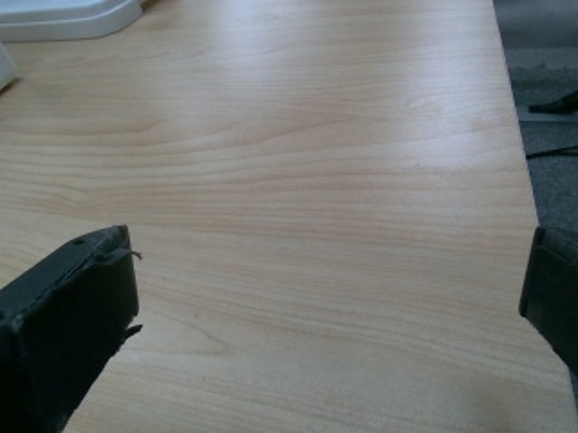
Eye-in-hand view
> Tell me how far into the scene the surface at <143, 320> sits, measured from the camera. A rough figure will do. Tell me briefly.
The surface at <143, 320> is at a depth of 6 in.
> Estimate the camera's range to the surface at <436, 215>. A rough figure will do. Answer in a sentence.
Measured from the camera, the surface at <436, 215> is 6 in away.
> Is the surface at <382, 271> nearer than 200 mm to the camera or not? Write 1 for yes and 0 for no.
1
